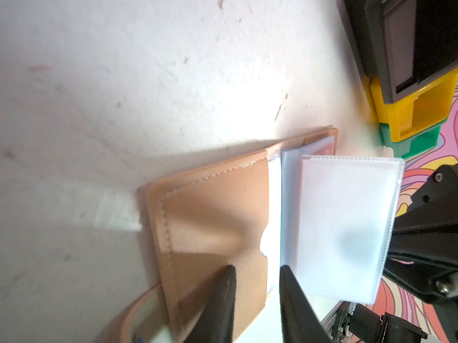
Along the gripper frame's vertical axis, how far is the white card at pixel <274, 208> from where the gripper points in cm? 1.5 up
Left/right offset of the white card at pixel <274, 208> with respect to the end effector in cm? 1.1 to the right
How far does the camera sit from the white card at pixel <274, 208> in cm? 11.6
